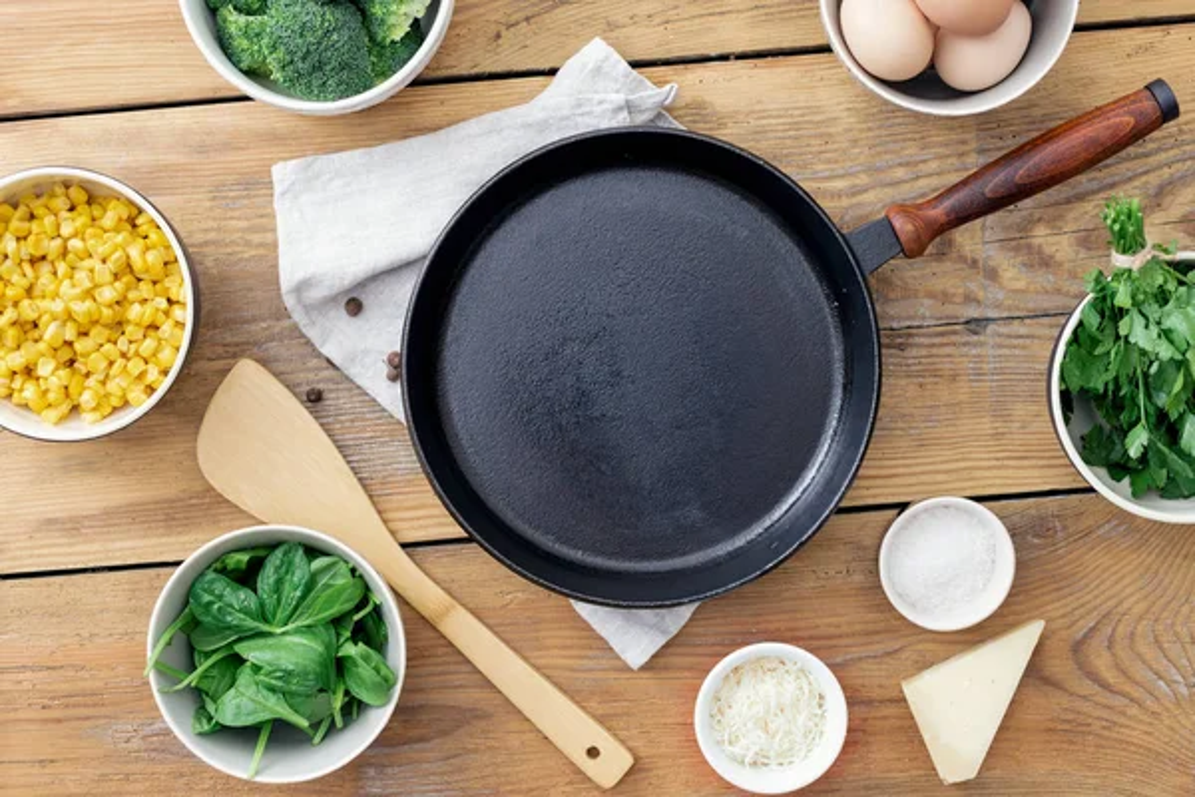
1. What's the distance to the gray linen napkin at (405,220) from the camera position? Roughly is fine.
Roughly 94 cm from the viewpoint.
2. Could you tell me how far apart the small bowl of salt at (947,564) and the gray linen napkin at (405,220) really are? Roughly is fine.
I'd say 36 cm.
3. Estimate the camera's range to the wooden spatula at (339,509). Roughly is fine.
95 cm, roughly.
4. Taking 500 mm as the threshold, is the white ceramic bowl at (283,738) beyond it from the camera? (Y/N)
Y.
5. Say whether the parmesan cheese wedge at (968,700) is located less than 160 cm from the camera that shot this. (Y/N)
Y.
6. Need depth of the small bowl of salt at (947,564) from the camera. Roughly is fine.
Maybe 95 cm.
